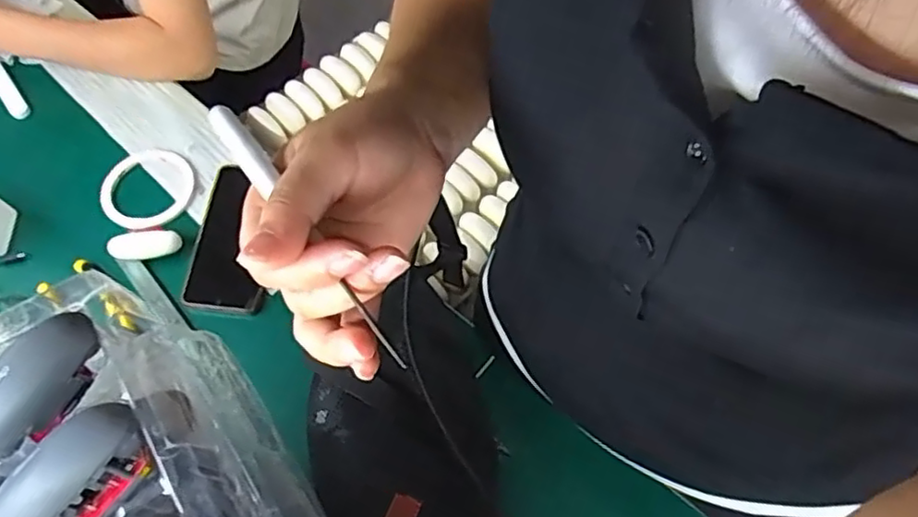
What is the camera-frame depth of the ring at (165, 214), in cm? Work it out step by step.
Edges: (99, 189), (195, 189)
Actual size parallel to the image plane ~ 10.3 cm
Size in the image = 195 - 99 = 96 px
Focal length ~ 650 px
Distance = focal length * actual size / size in the image = 650 * 10.3 / 96 = 69.7 cm
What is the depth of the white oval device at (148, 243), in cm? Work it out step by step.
Edges: (106, 249), (182, 241)
Actual size parallel to the image plane ~ 7.8 cm
Size in the image = sqrt((182 - 106)**2 + (249 - 241)**2) = 76 px
Distance = focal length * actual size / size in the image = 650 * 7.8 / 76 = 66.7 cm
